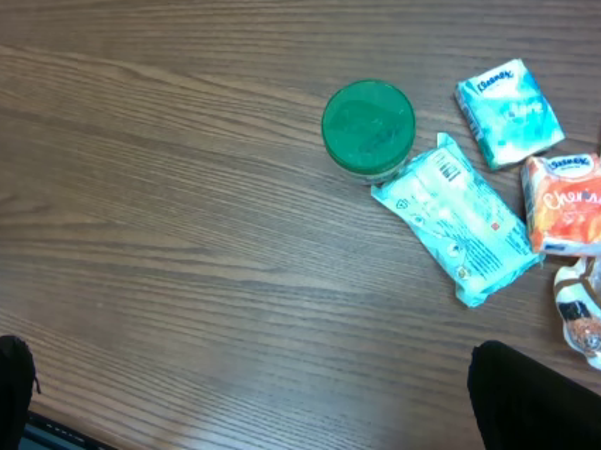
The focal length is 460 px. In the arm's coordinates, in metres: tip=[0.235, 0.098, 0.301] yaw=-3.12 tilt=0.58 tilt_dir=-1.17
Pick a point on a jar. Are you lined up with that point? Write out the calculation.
Jar: at (368, 112)
Going straight down, the gripper lands at: (341, 273)
Offset right in the picture: about 0.025 m
Offset up in the picture: about 0.116 m
Picture right, in the arm's axes = (cos(yaw), sin(yaw)) = (cos(-3.12), sin(-3.12)) = (-1.000, -0.022)
Picture up, in the arm's axes = (-sin(yaw), cos(yaw)) = (0.022, -1.000)
Move = offset right * picture right + offset up * picture up = 0.025 * (-1.000, -0.022) + 0.116 * (0.022, -1.000) = (-0.022, -0.117) m
Goal = tip + move = (0.235, 0.098) + (-0.022, -0.117) = (0.213, -0.019) m
Length of the move = sqrt((-0.022)^2 + (-0.117)^2) = 0.119 m
Lined up (within 0.02 m)? 0.119 >= 0.02, so no
